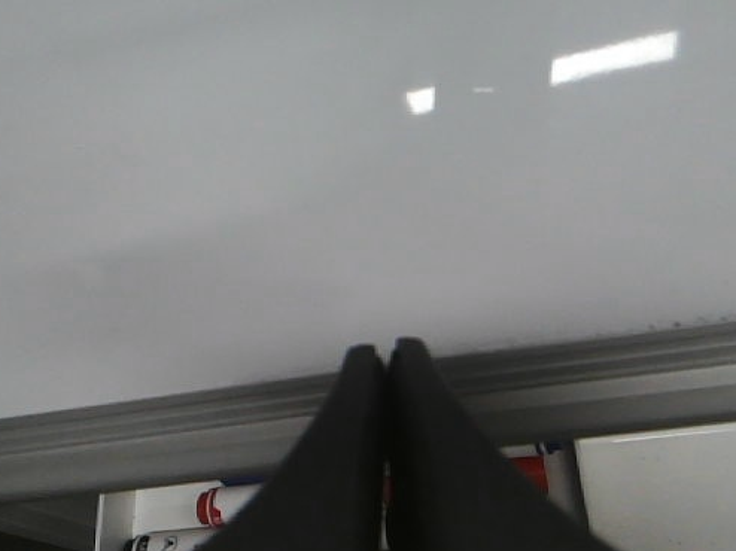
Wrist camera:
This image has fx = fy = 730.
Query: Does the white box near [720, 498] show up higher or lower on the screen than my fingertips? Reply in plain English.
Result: In the photo, the white box near [720, 498] appears lower than the fingertips.
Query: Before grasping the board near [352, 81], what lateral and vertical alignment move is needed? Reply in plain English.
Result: Shift 0.8 centimeters to the left and 4.1 centimeters up.
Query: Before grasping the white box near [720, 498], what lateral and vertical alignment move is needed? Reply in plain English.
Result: Shift 13.7 centimeters to the right and 15.0 centimeters down.
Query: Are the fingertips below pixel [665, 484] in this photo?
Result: No.
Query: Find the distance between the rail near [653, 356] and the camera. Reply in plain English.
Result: Somewhere near 14.7 centimeters.
